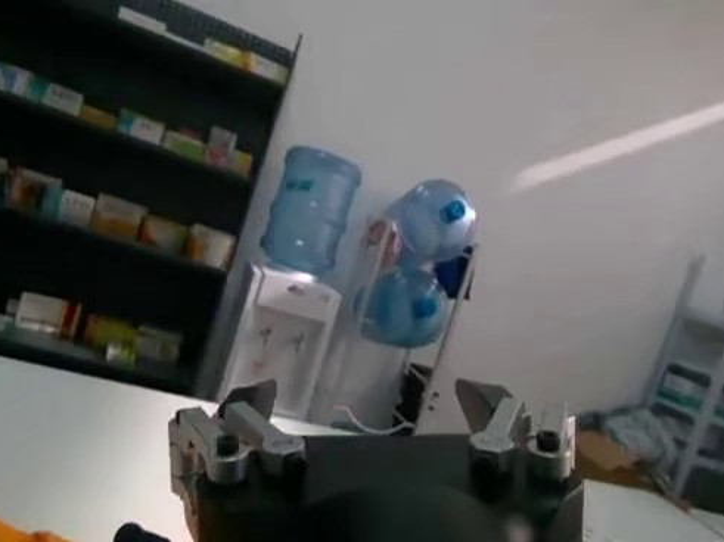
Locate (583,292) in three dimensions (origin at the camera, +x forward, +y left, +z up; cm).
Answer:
(226.8, -102.5, -9.9)

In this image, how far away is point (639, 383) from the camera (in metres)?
2.440

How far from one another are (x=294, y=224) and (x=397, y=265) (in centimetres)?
40.6

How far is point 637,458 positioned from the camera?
2.202 m

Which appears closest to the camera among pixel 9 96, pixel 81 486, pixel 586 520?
pixel 81 486

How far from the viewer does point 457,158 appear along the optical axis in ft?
6.588

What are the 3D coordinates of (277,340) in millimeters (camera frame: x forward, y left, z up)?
(1547, 271, -224)

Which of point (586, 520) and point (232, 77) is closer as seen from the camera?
point (586, 520)

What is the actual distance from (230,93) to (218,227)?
1.556ft

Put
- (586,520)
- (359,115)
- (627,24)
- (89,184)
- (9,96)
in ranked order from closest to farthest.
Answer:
(586,520) < (9,96) < (89,184) < (359,115) < (627,24)

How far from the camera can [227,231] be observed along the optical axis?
5.885 feet

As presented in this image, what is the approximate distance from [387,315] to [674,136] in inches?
66.31

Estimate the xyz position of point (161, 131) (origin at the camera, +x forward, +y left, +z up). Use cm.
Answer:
(157.2, 66.0, 45.7)

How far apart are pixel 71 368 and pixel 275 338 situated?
69.4 centimetres

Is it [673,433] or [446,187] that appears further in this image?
[673,433]

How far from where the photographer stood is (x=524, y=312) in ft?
7.237

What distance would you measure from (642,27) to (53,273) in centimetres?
256.9

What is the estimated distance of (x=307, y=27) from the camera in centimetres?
177.9

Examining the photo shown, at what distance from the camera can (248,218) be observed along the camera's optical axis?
5.813ft

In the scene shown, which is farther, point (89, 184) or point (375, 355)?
point (375, 355)

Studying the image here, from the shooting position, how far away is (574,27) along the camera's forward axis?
6.718 ft

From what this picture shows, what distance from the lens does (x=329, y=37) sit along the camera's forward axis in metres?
1.804

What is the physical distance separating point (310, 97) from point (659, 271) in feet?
6.037
